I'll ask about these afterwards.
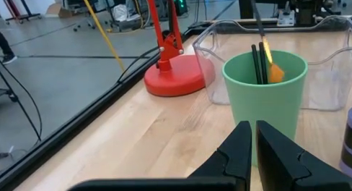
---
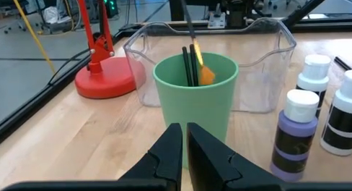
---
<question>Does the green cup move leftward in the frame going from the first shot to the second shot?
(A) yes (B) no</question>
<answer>A</answer>
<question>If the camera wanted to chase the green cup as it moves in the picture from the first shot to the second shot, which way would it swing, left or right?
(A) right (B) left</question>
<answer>B</answer>
